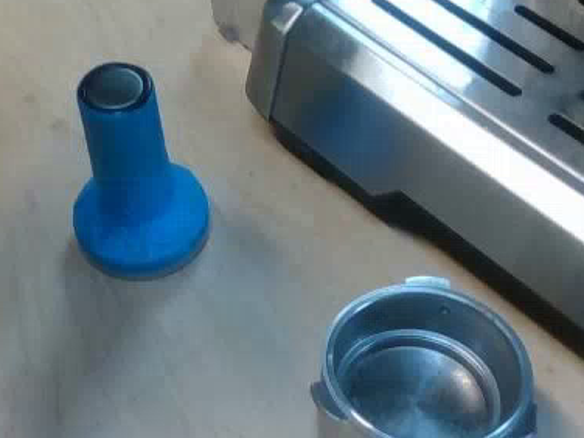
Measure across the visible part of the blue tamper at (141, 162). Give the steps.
True size: about 7.4 cm
Endpoints: (141, 69), (141, 277)
Size in the image = 277 - 69 = 208 px
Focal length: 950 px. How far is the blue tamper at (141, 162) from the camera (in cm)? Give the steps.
Depth = focal length * true size / size in the image = 950 * 7.4 / 208 = 33.8 cm
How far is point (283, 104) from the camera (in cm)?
35.5
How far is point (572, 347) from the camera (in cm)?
31.7
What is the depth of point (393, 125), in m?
0.315
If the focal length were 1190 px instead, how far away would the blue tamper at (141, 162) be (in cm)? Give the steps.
Depth = focal length * true size / size in the image = 1190 * 7.4 / 208 = 42.3 cm
